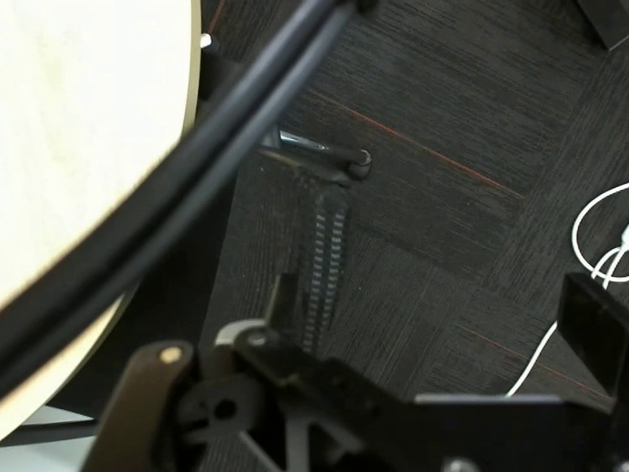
Q: How far is it from the spot at <386, 290> over to the spot at <600, 248> in centimetres? Just the number.
A: 50.4
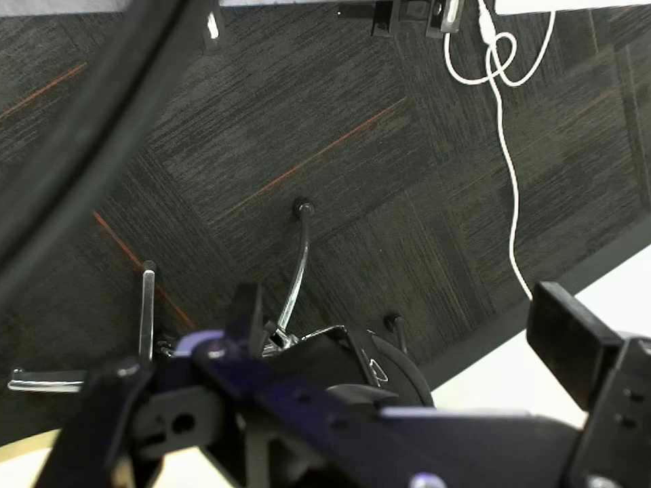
Q: How far is it from the spot at <188, 186> over to the spot at <353, 233> in centimetres? Just the number.
A: 47.1
